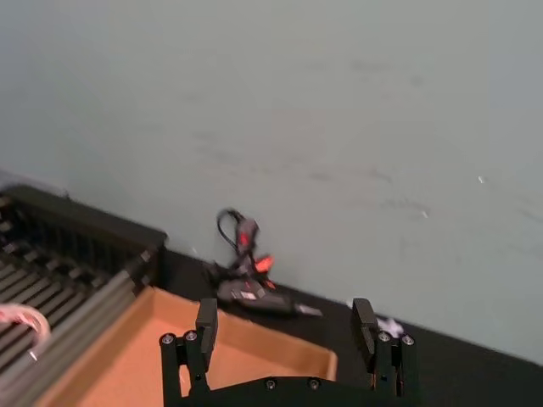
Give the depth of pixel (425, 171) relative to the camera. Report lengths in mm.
That's 339 mm.
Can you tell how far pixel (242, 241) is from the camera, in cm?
Roughly 39.7 cm from the viewpoint.
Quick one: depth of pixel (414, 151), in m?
I'd estimate 0.334 m.
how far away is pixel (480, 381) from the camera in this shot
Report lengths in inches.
The camera is 14.3 in from pixel (480, 381).
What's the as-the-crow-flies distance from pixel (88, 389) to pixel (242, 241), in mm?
approx 202 mm
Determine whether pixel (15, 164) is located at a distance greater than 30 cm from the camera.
yes
